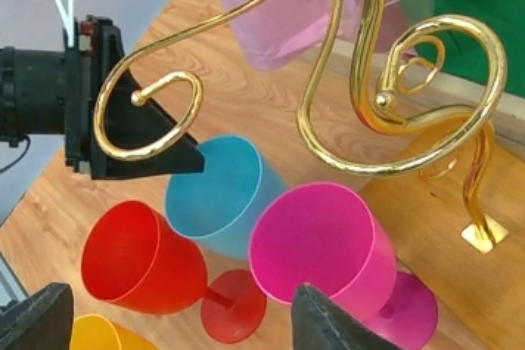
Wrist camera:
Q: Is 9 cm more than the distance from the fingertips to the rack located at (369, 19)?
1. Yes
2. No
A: 2
